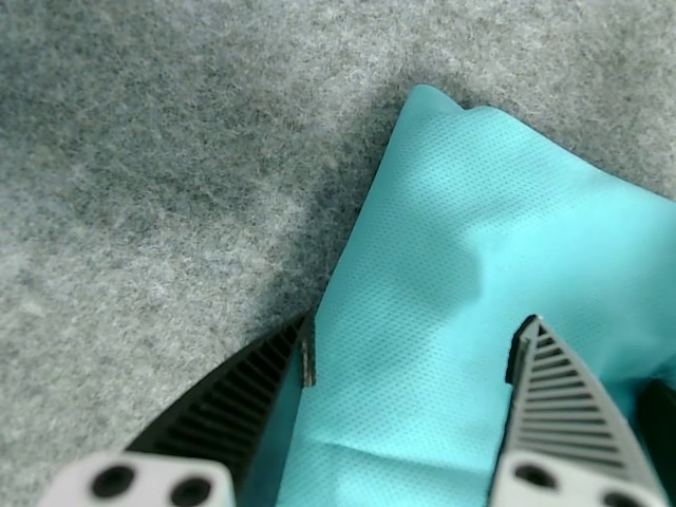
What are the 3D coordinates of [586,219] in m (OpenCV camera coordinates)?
(0.084, -0.010, 0.157)

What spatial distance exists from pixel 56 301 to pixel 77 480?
0.084 m

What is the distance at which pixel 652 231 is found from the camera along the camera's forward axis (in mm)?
163

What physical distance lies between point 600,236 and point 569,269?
0.61 inches

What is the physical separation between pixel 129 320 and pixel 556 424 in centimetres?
11.7

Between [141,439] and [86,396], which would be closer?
[141,439]

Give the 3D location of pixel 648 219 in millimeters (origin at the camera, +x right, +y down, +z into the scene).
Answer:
(107, -10, 162)

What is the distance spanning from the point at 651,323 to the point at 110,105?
0.624 feet

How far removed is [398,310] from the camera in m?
0.147

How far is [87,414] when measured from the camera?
14.6 centimetres

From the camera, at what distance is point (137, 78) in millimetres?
141

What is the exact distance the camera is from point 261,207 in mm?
150

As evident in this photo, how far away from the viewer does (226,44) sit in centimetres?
14.4

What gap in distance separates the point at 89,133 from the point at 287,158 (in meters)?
0.058

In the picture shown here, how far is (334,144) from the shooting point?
153 mm

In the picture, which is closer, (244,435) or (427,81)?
(244,435)

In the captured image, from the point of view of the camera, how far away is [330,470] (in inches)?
5.62

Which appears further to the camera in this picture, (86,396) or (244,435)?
(86,396)

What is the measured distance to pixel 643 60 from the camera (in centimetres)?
17.2

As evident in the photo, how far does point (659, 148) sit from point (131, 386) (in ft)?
0.655

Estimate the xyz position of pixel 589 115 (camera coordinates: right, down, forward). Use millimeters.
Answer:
(91, -47, 170)
